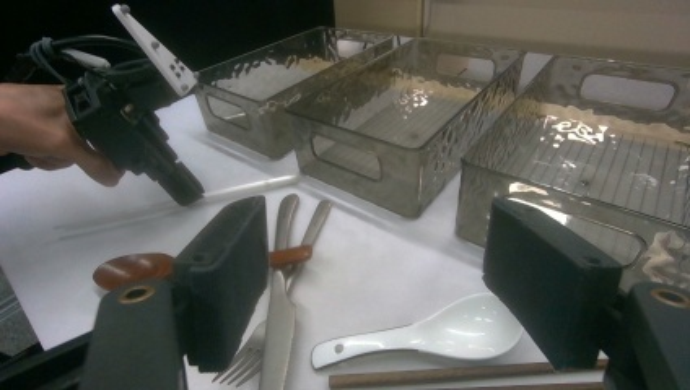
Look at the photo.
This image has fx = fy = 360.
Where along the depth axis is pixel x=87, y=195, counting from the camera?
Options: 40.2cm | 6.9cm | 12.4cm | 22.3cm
40.2cm
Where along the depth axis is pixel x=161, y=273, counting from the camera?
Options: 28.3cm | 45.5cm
28.3cm
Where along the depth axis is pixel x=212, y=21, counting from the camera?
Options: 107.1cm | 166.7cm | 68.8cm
107.1cm
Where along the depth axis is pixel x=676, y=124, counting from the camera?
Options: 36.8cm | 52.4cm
36.8cm
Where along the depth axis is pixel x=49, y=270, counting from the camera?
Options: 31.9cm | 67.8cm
31.9cm
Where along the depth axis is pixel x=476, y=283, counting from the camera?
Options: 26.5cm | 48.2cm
26.5cm
